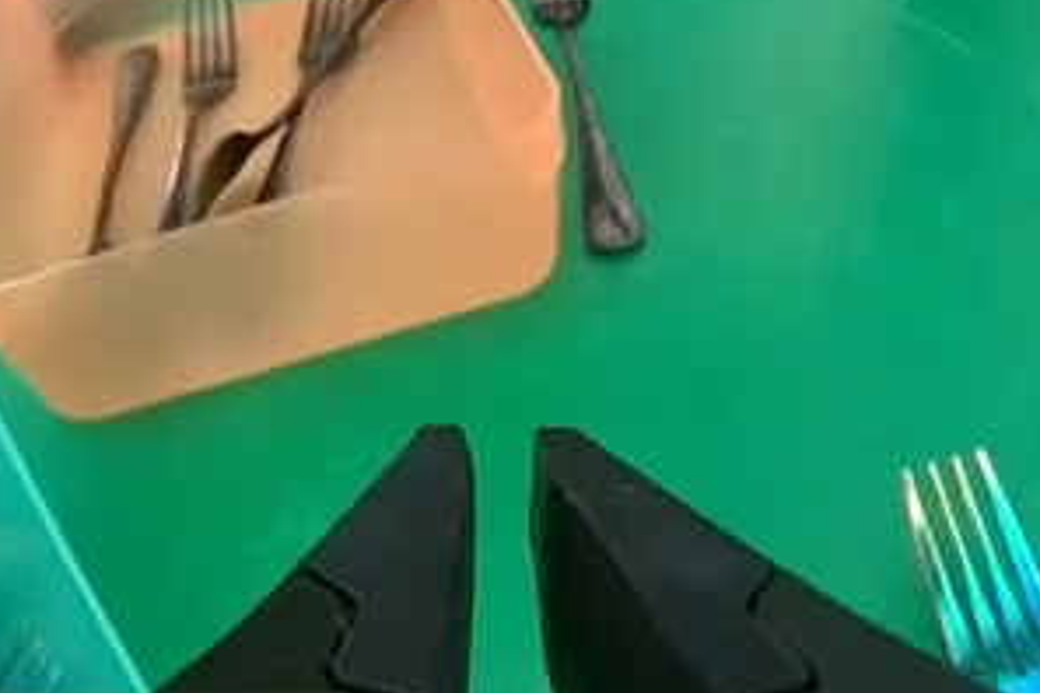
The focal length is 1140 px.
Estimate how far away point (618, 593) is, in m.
0.07
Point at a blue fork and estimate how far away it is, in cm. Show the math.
Position in the image: (992, 600)
Edge pixels: (941, 616), (1039, 569)
Size in pixels = √((1039 − 941)² + (616 − 569)²) = 109 px
True size ≈ 2.6 cm
Depth = focal length × true size / size in pixels = 1140 × 2.6 / 109 = 27.2 cm
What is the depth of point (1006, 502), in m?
0.27
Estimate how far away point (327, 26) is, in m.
0.47
